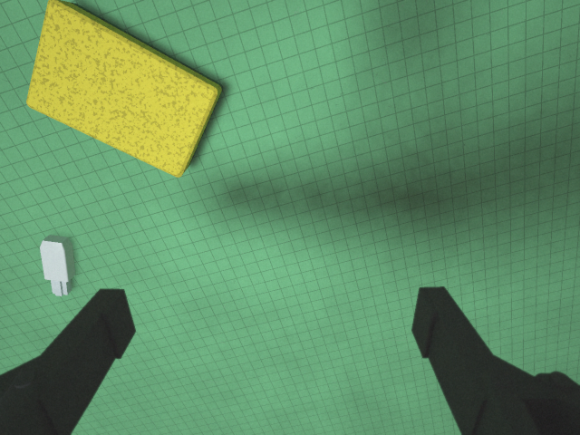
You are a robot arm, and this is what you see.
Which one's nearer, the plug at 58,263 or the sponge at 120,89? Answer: sponge
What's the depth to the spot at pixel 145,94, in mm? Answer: 201
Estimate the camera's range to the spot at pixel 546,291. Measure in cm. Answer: 30.3
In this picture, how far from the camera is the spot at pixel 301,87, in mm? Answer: 225
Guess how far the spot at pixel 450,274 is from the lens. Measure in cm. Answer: 29.2
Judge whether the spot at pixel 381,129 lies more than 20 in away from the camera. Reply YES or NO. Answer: NO
